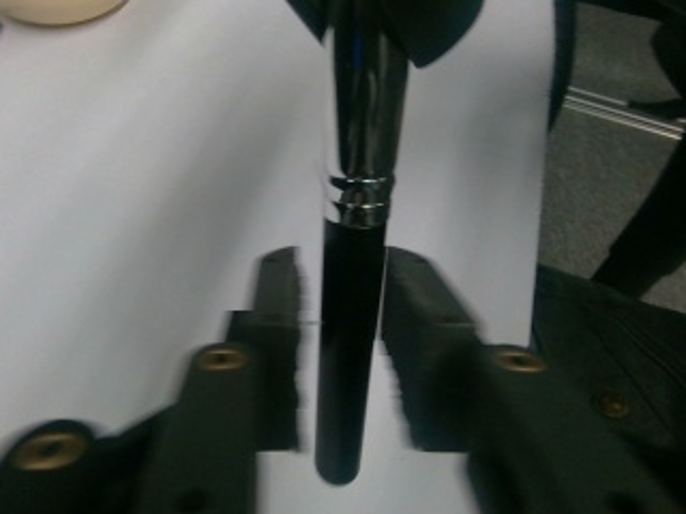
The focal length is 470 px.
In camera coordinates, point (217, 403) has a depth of 62 mm.
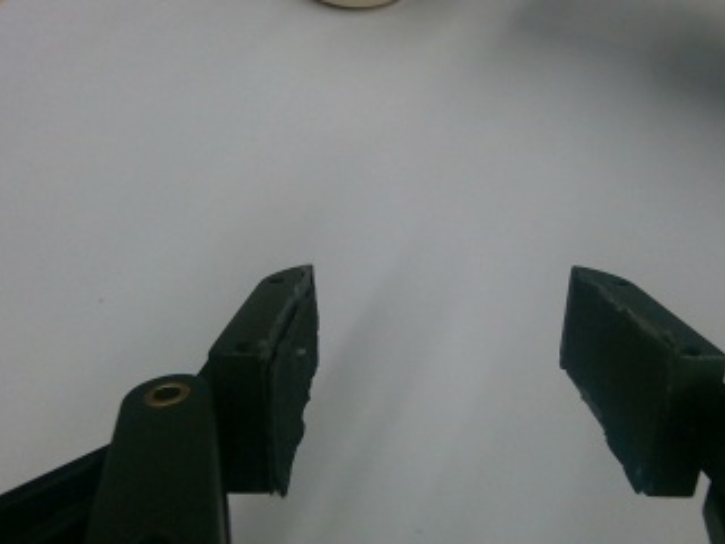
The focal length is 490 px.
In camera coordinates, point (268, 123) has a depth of 297 mm.
